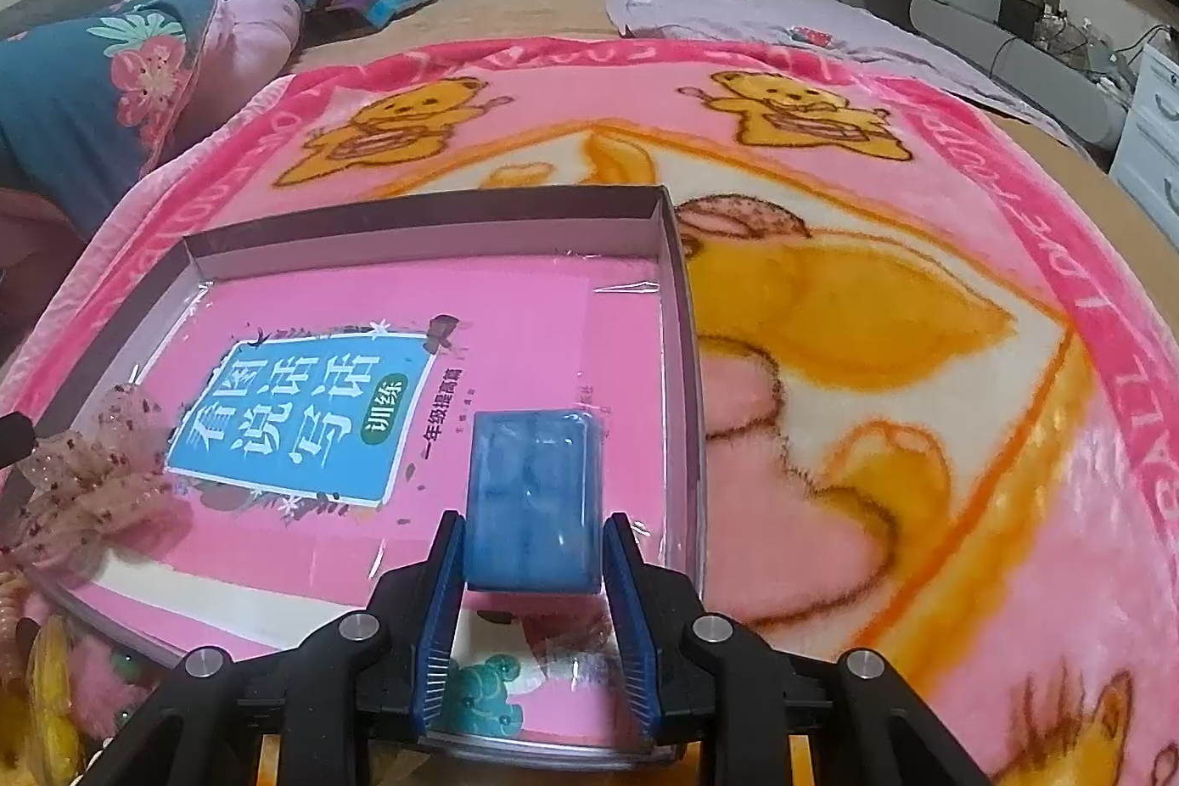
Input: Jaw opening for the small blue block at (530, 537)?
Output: Approx. 2.9 centimeters.
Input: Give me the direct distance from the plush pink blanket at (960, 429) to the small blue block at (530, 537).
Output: Approx. 18.5 centimeters.
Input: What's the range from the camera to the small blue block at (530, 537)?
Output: Approx. 10.7 centimeters.
